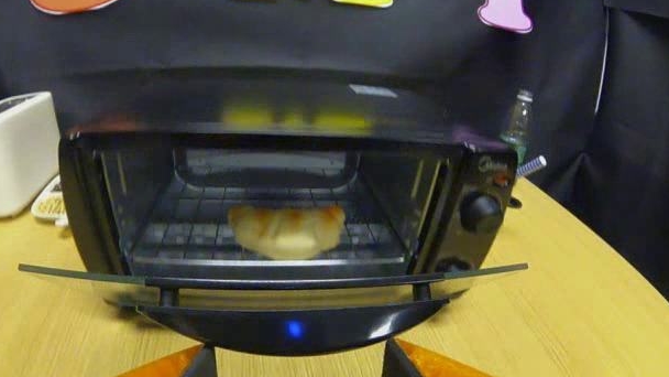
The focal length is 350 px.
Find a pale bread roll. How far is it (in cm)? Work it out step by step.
Pixel: (289, 234)
Edges: (235, 233), (340, 232)
Apparent size = sqrt((340 - 235)**2 + (233 - 232)**2) = 105 px
Physical size ~ 8.4 cm
Depth = focal length * physical size / apparent size = 350 * 8.4 / 105 = 28.0 cm
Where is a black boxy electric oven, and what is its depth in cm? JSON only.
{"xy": [206, 146], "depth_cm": 19.8}
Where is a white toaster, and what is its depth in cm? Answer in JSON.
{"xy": [10, 132], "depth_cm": 33.3}
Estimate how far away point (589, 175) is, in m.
0.76
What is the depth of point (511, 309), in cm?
30.7
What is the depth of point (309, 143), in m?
0.21
